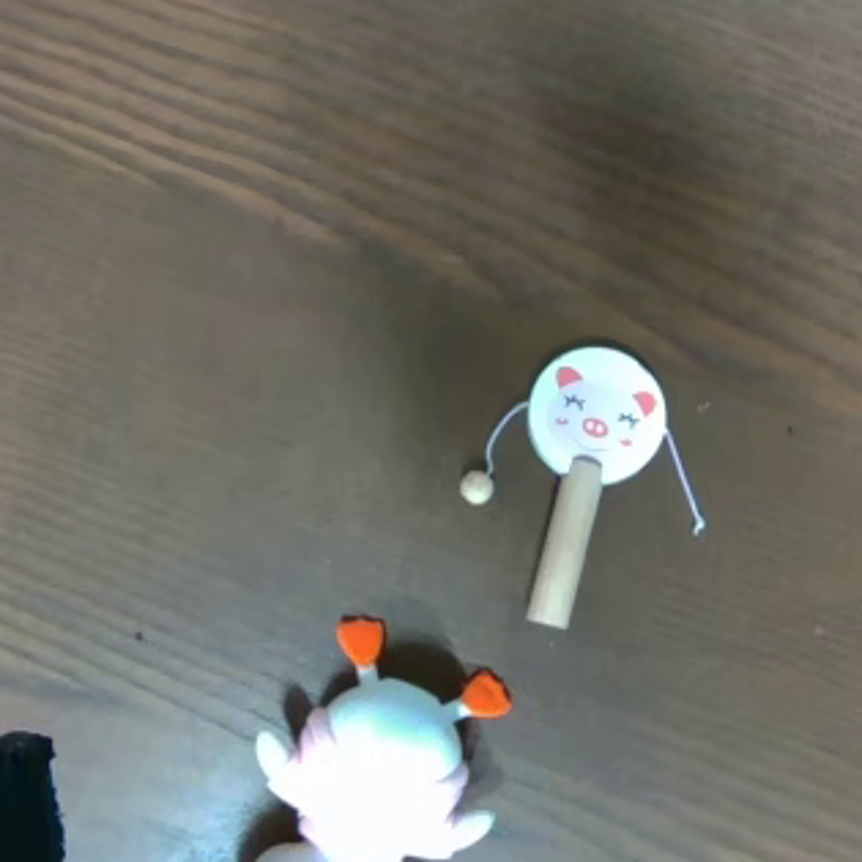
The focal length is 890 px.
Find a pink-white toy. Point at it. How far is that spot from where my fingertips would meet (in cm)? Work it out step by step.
Where the fingertips would meet: pixel (461, 784), depth ≈ 9.5 cm
Pink-white toy: pixel (373, 770), depth ≈ 26.8 cm
Ahead = object depth - fingertip depth = 26.8 - 9.5 = 17.3 cm
Right of the fingertips ≈ -2.8 cm
Down from the fingertips ≈ 5.7 cm
Distance = √(ahead² + right² + down²) = √(17.3² + (-2.8)² + 5.7²) = 18.4 cm
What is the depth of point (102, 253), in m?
0.330
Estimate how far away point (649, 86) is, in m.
0.351
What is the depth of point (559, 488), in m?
0.328
